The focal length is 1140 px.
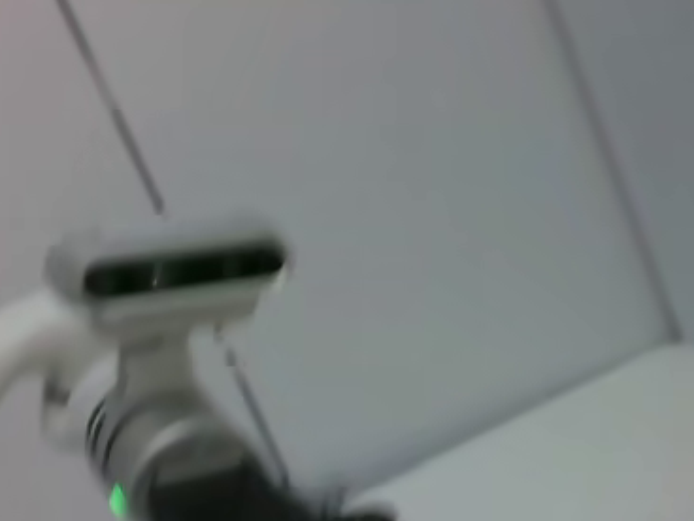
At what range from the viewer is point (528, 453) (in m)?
0.87

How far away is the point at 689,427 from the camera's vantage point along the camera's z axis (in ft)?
2.60

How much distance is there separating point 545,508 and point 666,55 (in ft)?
1.10

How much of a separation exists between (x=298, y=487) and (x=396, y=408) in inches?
4.06

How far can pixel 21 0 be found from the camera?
0.85 m

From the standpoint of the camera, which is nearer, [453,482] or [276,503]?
[276,503]

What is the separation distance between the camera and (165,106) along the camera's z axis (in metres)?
0.88

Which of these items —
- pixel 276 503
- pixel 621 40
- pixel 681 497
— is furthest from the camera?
pixel 621 40

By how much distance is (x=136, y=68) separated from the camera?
870 millimetres

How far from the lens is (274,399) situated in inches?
36.06

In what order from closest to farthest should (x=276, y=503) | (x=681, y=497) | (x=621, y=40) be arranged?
(x=276, y=503) → (x=681, y=497) → (x=621, y=40)

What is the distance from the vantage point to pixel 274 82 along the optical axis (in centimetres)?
89.3

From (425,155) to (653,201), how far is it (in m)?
0.19

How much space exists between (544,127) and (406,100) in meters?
0.12

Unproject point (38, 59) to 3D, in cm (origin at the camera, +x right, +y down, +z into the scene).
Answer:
(-21.8, -14.2, 85.3)

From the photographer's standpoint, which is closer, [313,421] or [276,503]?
[276,503]

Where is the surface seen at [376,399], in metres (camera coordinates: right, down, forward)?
(0.024, 0.114, 0.935)

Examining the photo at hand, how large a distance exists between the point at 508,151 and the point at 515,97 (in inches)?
1.75

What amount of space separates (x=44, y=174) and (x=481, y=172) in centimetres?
33.6

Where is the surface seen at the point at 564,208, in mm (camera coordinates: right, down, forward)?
(182, -44, 951)

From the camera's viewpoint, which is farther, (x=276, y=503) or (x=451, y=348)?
(x=451, y=348)

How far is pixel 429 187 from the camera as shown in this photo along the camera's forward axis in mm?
925

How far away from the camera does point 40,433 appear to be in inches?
34.18
